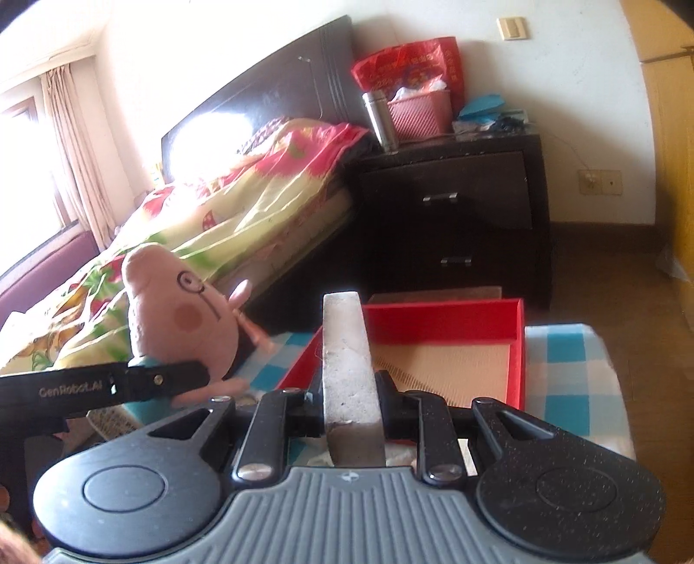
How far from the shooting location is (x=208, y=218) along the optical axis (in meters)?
0.777

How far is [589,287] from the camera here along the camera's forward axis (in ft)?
2.595

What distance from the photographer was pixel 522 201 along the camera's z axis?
25.75 inches

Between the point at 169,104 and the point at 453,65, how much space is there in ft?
5.639

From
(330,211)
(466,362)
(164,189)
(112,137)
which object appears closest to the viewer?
(466,362)

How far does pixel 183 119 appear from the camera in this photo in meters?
1.492

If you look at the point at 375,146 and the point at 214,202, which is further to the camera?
the point at 375,146

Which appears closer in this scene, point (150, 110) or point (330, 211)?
point (330, 211)

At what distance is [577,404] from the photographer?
0.925 feet

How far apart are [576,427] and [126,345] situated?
1.998 ft

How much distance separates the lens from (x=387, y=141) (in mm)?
831

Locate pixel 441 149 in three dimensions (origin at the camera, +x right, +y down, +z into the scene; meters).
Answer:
(0.221, -0.368, 0.696)

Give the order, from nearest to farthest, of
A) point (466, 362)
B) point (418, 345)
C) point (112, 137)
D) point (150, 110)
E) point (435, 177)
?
point (466, 362) < point (418, 345) < point (435, 177) < point (150, 110) < point (112, 137)

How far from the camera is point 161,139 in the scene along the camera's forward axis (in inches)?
66.48

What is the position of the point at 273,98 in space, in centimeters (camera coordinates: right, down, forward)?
(-31.4, -84.1, 111.9)

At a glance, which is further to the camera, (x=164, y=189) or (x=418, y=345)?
(x=164, y=189)

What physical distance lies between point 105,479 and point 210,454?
0.088 ft

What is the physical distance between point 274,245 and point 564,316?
0.765 meters

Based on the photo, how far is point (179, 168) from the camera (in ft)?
5.554

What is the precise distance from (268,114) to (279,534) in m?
1.437

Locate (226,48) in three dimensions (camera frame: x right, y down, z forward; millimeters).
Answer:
(-615, -1268, 1155)

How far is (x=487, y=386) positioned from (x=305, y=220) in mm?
574

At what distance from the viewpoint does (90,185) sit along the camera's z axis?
1.904 metres
